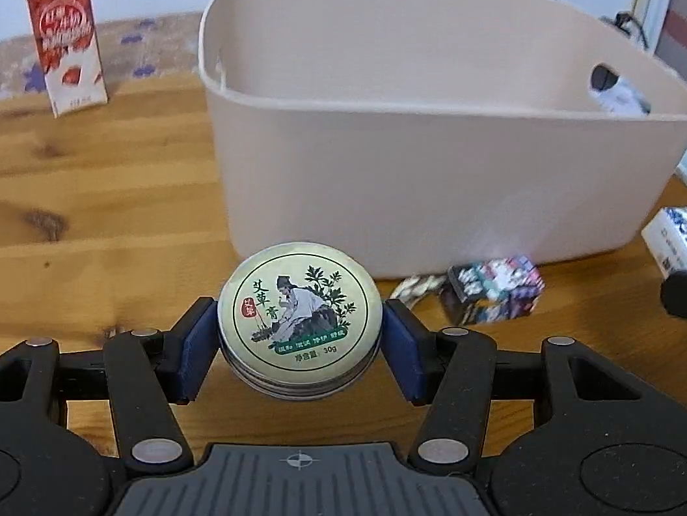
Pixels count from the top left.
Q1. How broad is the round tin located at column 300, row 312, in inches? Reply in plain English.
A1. The real width of the round tin located at column 300, row 312 is roughly 1.8 inches.

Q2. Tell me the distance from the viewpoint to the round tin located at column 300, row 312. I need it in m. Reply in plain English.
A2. The round tin located at column 300, row 312 is at a depth of 0.134 meters.

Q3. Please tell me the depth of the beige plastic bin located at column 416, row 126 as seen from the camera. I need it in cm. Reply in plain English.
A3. The depth of the beige plastic bin located at column 416, row 126 is 18.5 centimeters.

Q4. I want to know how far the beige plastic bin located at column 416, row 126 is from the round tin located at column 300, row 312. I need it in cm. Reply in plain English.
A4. The beige plastic bin located at column 416, row 126 and the round tin located at column 300, row 312 sit about 9.0 centimeters from each other.

